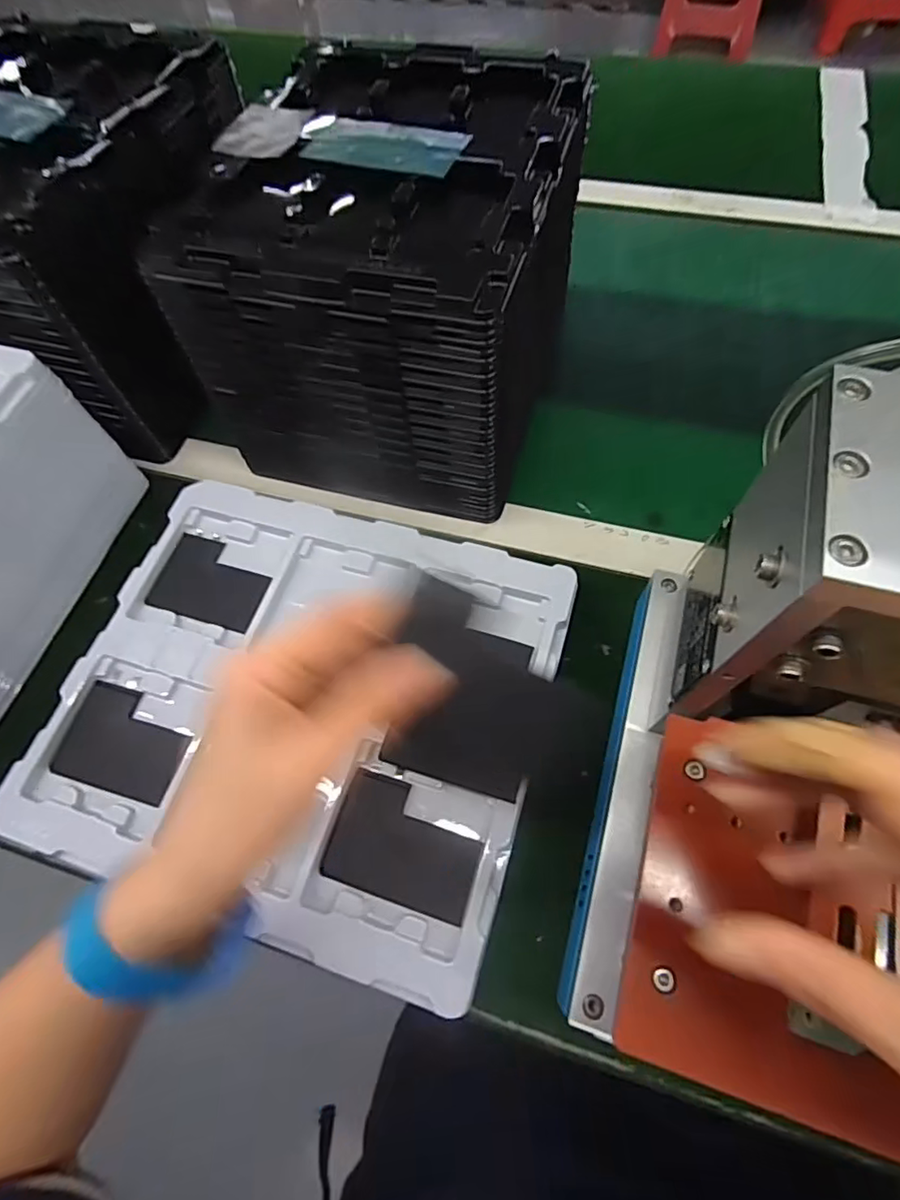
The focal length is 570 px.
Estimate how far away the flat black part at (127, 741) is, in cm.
40.2
